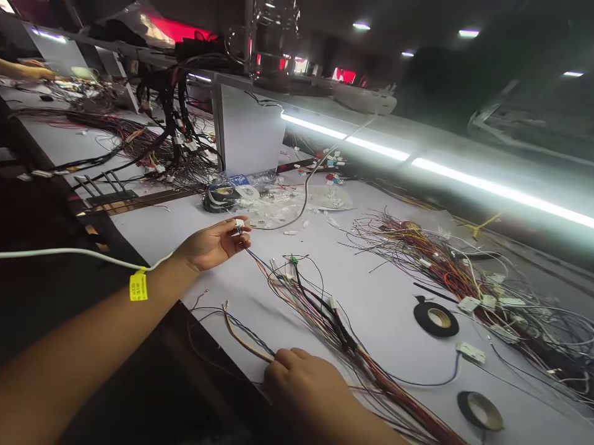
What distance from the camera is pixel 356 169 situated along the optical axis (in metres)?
0.876

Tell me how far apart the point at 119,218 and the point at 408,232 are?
74.7 centimetres

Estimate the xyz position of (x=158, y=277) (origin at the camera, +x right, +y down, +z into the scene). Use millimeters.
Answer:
(-194, 102, 266)

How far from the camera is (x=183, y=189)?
22.92 inches

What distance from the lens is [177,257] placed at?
29.3 cm

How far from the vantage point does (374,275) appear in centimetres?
46.6

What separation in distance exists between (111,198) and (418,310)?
0.810 metres

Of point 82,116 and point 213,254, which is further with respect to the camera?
point 82,116

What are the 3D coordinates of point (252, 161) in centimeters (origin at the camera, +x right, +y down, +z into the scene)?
(-15.6, -28.0, 66.0)

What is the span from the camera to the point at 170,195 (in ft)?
1.826

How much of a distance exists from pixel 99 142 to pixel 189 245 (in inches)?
32.81

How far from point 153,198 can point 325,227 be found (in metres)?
0.501

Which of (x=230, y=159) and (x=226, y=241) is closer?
(x=226, y=241)

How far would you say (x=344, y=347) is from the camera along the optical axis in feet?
1.036

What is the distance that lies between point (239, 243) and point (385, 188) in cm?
72.7

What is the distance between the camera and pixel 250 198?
570 mm

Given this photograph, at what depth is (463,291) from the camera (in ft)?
1.505

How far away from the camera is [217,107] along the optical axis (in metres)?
0.455

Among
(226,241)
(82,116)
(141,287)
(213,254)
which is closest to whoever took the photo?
(141,287)

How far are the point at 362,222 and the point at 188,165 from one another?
0.632m

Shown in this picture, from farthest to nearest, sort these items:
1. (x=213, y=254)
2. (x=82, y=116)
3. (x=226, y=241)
(x=82, y=116) → (x=226, y=241) → (x=213, y=254)

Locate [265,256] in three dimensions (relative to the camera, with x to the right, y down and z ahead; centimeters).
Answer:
(-7.3, 10.2, 44.3)
